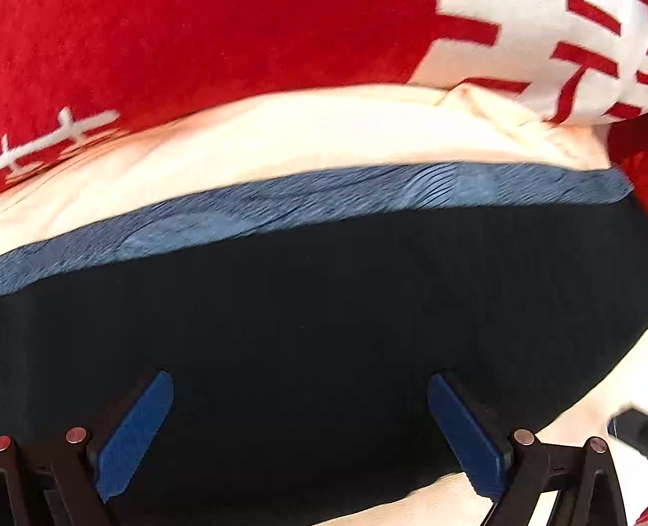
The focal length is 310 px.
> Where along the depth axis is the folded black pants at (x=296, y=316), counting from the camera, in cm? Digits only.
14.6
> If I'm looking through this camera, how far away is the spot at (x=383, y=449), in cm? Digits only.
12.8
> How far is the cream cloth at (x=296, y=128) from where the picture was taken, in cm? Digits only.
19.4
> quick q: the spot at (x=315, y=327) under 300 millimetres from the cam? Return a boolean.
True
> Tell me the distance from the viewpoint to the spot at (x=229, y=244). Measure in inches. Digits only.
6.3
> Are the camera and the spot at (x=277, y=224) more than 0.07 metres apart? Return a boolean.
True
